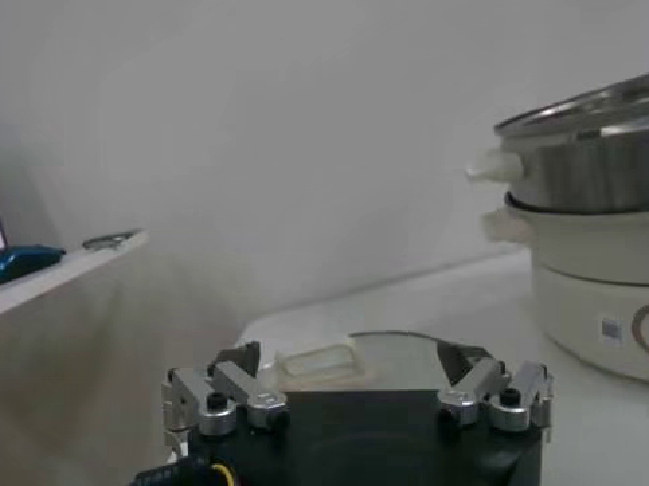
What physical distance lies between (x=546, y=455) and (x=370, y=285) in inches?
18.44

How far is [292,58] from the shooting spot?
692mm

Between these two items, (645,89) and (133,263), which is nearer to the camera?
(645,89)

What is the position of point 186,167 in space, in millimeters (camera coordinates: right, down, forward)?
(-237, -129, 755)

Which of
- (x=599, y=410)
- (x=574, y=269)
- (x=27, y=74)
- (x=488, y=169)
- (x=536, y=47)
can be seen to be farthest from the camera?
(x=27, y=74)

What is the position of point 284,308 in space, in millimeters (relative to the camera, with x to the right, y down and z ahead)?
(-73, 118, 798)

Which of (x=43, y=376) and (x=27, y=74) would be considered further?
(x=43, y=376)

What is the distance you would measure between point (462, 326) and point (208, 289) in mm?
467

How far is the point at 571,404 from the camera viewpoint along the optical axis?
35.4cm

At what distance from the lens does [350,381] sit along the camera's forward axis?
439 millimetres

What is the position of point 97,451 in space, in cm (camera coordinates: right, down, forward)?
(-47.9, 44.0, 92.1)

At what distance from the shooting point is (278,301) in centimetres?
79.6

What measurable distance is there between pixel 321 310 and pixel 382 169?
0.251 meters

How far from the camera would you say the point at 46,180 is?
791mm

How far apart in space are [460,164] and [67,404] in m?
0.898

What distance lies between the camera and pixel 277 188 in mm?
746

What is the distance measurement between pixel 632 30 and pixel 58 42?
2.920 ft

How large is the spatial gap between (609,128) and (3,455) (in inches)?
48.70

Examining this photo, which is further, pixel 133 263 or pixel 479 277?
pixel 133 263

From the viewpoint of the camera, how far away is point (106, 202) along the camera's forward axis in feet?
2.582

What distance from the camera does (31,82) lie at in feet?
2.459

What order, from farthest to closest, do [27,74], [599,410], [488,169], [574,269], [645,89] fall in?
[27,74] → [645,89] → [488,169] → [574,269] → [599,410]

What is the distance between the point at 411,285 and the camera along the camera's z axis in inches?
28.01
